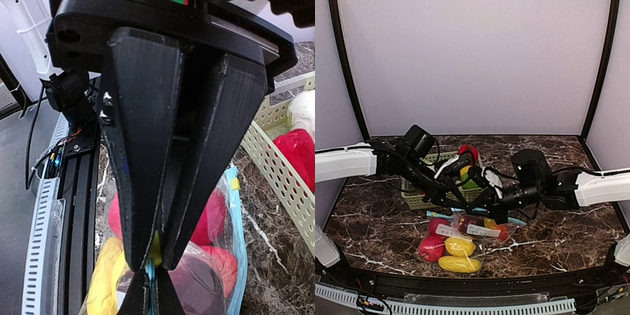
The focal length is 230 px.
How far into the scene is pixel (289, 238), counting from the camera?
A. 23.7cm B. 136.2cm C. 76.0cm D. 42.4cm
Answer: A. 23.7cm
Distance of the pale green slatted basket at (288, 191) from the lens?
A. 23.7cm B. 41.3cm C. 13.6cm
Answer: A. 23.7cm
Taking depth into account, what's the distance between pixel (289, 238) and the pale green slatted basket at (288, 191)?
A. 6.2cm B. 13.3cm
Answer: A. 6.2cm
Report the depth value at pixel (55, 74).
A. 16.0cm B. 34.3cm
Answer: B. 34.3cm
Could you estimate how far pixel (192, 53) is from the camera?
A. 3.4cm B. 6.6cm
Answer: B. 6.6cm
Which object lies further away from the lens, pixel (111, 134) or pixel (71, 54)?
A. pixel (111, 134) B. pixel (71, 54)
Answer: A. pixel (111, 134)
